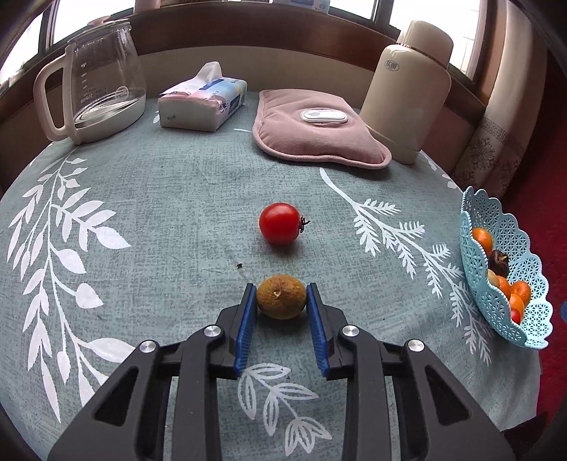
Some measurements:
If a portrait-mode effect kept the foreground crisp and blurred the background, which of the tissue pack or the small brown fruit at 281,297 would end up sharper?
a: the small brown fruit
b: the tissue pack
-> a
Scanned at equal distance, which of the red tomato at 279,223 or the tissue pack would fill fewer pixels of a time-of-flight sensor's image?
a: the tissue pack
b: the red tomato
-> b
If a tracker's offset is estimated x minus true x (rightward positive), and it put the estimate on the cream thermos when the truth was the small brown fruit at 281,297, is the offset negative or positive?
a: negative
b: positive
-> b
If you need the longer item, which of the tissue pack or the small brown fruit at 281,297 should you not choose?
a: the small brown fruit
b: the tissue pack
-> a
Would nudging the cream thermos rightward in the camera's view give it more room from the red tomato at 279,223?
a: yes
b: no
-> a
Which would a lidar pulse from the camera bounce back from later: the red tomato at 279,223 or the tissue pack?
a: the tissue pack
b: the red tomato
-> a
